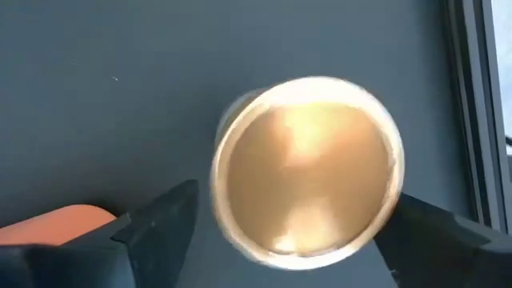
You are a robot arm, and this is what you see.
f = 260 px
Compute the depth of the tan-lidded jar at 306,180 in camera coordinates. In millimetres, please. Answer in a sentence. The depth of the tan-lidded jar at 306,180 is 82 mm.
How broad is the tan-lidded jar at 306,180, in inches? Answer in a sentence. Width-wise, the tan-lidded jar at 306,180 comes in at 2.5 in.
